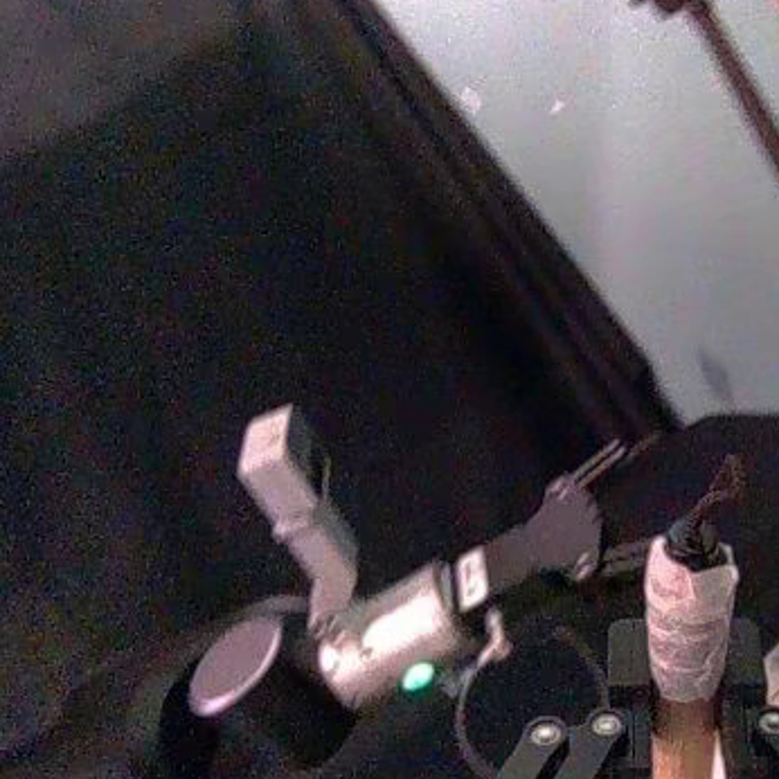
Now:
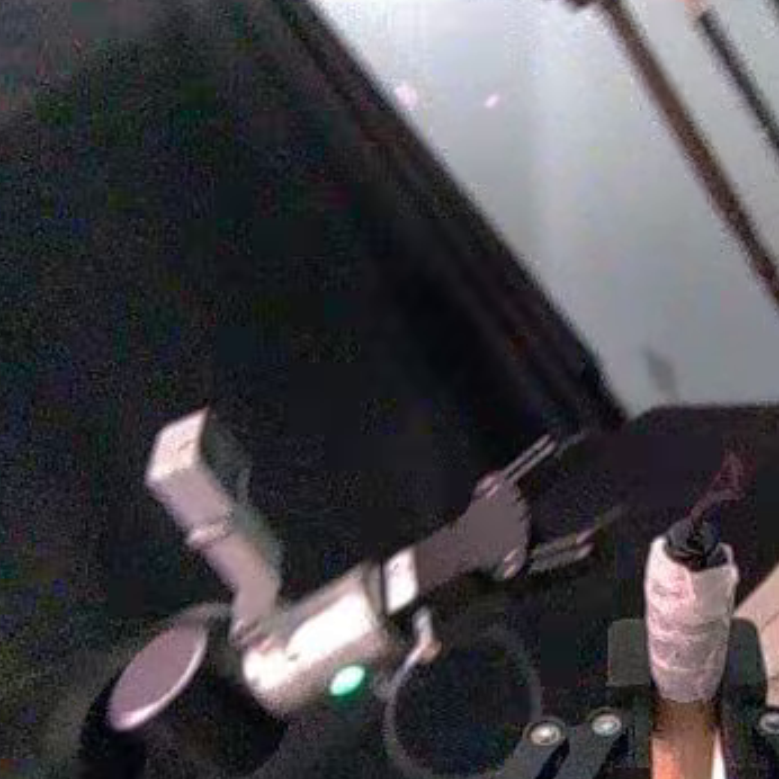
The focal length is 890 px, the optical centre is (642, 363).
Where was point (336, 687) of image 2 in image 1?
[407, 683]
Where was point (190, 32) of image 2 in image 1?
[262, 36]
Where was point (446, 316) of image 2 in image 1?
[504, 319]
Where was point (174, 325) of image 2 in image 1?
[240, 322]
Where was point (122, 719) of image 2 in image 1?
[203, 705]
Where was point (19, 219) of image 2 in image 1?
[96, 216]
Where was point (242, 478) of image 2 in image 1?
[325, 474]
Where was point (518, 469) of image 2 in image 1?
[588, 473]
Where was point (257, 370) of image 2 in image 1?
[319, 368]
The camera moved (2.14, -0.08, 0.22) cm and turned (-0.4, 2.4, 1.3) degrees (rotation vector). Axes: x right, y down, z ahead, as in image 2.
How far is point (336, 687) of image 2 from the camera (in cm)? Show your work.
Same point in image 1: (407, 683)
Lens distortion: small
With the camera's turn undone = (407, 683) rotated by (0.4, -2.4, -1.3) degrees = (375, 685)
Disparity in x = 375 - 336 = 39 px
Pixels from centre = 375 - 642 = -267 px
Depth = (focal length · move right - pixels from centre · move ahead) / disparity = (890 · 2.14 - (-267) · 0.22) / 39 = (1904.6 - (-58.74)) / 39 = 1963.34 / 39 = 50.3 cm
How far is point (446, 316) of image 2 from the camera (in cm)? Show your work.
Same point in image 1: (504, 319)
Lens distortion: small
With the camera's turn undone = (504, 319) rotated by (0.4, -2.4, -1.3) degrees = (464, 316)
Disparity in x = 464 - 446 = 18 px
Pixels from centre = 464 - 642 = -178 px
Depth = (focal length · move right - pixels from centre · move ahead) / disparity = (890 · 2.14 - (-178) · 0.22) / 18 = (1904.6 - (-39.16)) / 18 = 1943.76 / 18 = 108.0 cm
